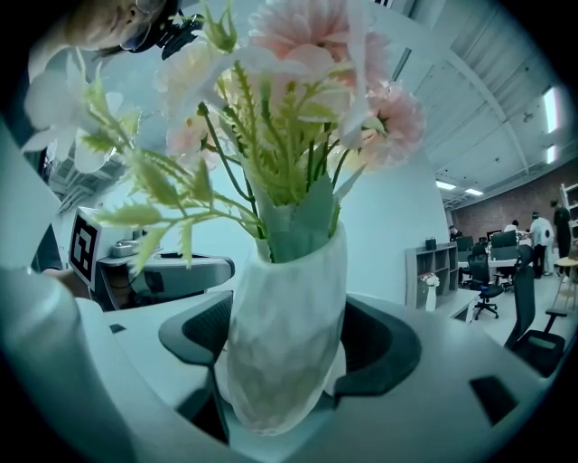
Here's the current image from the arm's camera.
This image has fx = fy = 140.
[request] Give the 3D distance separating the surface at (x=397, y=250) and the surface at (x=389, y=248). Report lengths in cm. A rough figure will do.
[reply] 11 centimetres.
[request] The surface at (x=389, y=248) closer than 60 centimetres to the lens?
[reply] No.
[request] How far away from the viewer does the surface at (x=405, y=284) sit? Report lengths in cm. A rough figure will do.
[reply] 106 centimetres.
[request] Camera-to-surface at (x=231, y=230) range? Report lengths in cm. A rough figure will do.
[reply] 123 centimetres.
